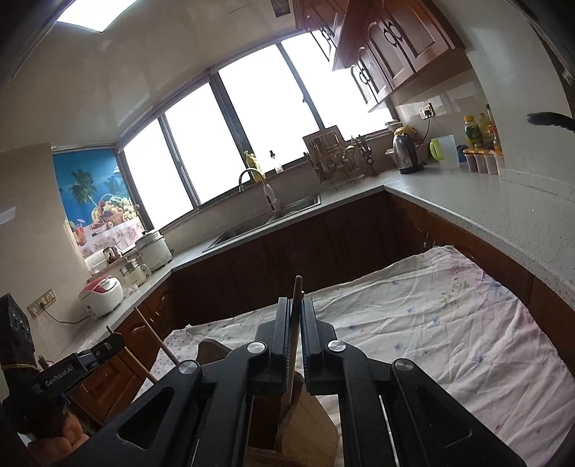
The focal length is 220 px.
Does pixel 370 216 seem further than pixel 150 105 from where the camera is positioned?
No

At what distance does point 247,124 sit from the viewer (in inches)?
64.97

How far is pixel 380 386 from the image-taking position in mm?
63

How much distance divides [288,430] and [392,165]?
163.2 centimetres

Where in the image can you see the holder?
(259, 455)

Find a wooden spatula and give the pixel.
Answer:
(297, 287)

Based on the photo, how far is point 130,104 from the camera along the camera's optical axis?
126.2 cm

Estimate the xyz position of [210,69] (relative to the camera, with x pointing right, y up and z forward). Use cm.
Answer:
(-73.0, 159.1, 141.7)

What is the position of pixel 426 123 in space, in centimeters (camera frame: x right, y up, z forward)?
(91.0, 83.3, 111.6)

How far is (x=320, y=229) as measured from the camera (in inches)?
45.57

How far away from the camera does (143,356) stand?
0.87m

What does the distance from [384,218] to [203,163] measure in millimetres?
1595

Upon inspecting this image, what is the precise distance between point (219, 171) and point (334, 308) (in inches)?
69.52

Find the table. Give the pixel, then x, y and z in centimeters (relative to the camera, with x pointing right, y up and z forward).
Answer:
(431, 341), at (20.1, -13.7, 25.0)

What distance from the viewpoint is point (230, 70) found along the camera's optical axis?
4.795ft

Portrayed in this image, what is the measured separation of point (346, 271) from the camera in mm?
1240

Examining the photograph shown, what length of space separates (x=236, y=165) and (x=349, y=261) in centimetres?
126.2

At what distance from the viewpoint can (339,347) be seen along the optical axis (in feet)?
0.25

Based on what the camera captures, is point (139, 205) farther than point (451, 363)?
Yes

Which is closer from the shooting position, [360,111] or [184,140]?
[360,111]
